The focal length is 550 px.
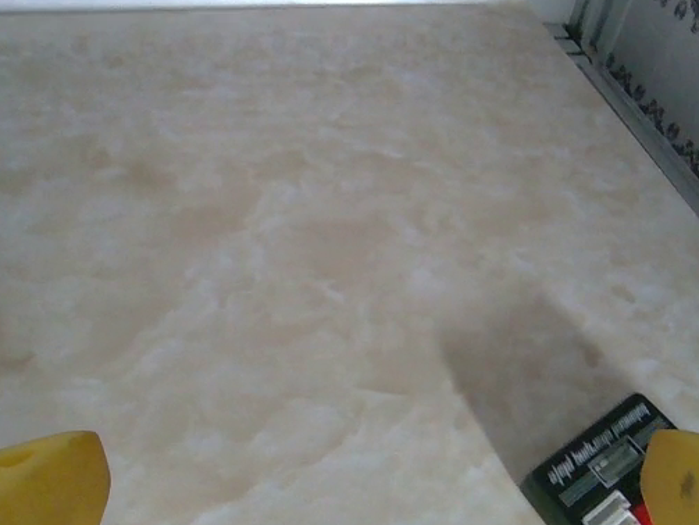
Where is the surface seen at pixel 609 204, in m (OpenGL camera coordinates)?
(0.165, 0.037, -0.338)

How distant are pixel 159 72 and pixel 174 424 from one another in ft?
0.927

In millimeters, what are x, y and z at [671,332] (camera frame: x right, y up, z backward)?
(168, -37, -276)

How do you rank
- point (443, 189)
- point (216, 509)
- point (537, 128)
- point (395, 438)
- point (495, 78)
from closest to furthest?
1. point (216, 509)
2. point (395, 438)
3. point (443, 189)
4. point (537, 128)
5. point (495, 78)

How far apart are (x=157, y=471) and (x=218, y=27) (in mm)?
371

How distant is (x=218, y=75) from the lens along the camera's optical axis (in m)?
0.413

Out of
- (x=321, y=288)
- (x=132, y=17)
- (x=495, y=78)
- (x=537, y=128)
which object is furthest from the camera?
(x=132, y=17)

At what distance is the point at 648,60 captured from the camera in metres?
0.474

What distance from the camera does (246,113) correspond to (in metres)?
0.384

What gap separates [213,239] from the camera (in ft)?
1.005

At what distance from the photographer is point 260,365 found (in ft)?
0.841

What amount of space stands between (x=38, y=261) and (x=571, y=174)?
323mm

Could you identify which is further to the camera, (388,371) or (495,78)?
(495,78)

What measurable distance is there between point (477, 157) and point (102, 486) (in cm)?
31.7

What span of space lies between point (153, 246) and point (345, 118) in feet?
0.531

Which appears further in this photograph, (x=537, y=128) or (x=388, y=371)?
(x=537, y=128)

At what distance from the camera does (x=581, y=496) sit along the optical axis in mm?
204

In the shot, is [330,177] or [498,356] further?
[330,177]

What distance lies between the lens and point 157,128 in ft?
1.208

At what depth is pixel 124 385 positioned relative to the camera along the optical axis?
248 mm

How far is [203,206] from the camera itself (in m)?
0.323

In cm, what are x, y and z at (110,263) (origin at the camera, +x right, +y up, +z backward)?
(-12.6, 0.0, -29.3)

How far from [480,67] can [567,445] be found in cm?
32.4
